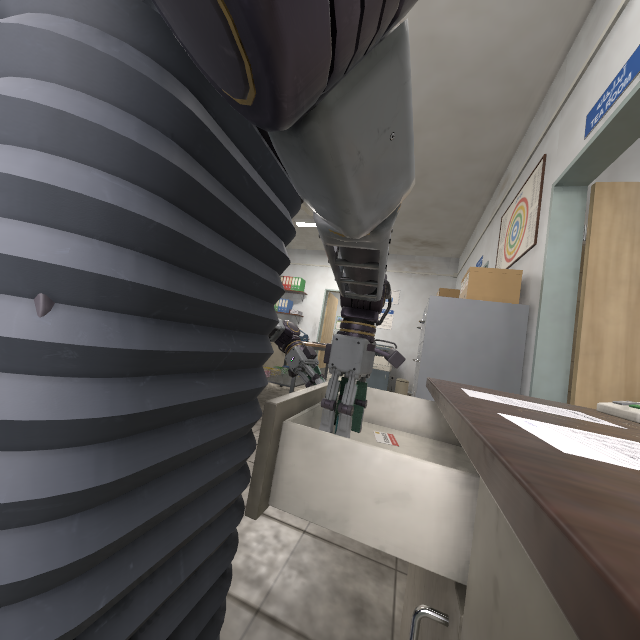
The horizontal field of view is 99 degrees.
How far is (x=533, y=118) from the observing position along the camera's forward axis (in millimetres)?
2275

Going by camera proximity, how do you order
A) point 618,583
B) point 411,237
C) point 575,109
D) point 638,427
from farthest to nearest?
point 411,237 > point 575,109 > point 638,427 > point 618,583

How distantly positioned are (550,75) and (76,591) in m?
3.171

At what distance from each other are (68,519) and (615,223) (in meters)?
2.377

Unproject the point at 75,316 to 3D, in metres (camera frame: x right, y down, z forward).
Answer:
(-0.142, -0.002, 0.157)

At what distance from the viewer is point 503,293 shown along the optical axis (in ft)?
6.268

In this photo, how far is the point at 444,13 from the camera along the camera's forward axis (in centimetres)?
169.0

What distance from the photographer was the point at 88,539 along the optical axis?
0.165 m

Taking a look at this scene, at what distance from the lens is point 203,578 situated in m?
0.283

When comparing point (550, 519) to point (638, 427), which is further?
point (638, 427)

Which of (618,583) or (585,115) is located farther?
(585,115)

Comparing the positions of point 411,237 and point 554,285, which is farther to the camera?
point 411,237

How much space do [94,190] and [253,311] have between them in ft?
0.535

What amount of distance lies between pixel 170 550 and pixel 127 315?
7.87 inches

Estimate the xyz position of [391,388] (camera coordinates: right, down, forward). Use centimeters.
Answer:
(147.7, 141.5, 557.1)

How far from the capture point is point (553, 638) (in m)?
0.126

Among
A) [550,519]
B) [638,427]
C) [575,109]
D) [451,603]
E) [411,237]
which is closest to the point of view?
[550,519]

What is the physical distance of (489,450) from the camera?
19.0 cm

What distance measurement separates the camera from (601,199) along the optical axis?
5.122ft

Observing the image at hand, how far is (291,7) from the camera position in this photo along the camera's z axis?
0.083 m

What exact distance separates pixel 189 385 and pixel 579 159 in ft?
7.034

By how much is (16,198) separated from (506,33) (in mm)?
2749

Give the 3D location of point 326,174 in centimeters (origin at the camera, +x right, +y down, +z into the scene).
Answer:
(0.4, -8.4, 15.6)
